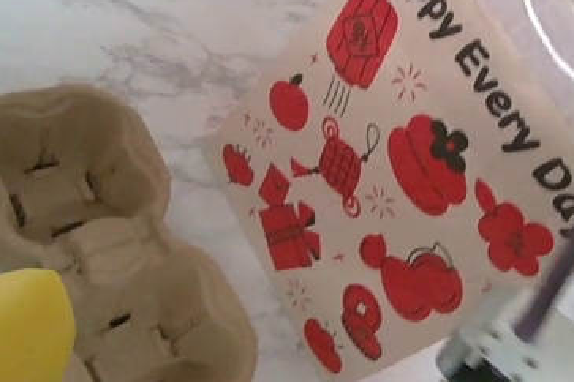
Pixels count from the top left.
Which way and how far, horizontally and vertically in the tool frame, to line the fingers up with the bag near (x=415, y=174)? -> The in-plane displacement from the gripper axis to the bag near (x=415, y=174) amounts to 1.7 cm to the right and 13.0 cm down.
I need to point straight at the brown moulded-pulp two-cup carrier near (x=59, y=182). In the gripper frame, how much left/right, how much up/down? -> You'd move 20.3 cm to the left and 15.3 cm down.
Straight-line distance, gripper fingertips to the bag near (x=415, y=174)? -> Close to 25.8 cm.
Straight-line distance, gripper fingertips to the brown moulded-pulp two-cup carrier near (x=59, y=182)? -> Close to 35.1 cm.
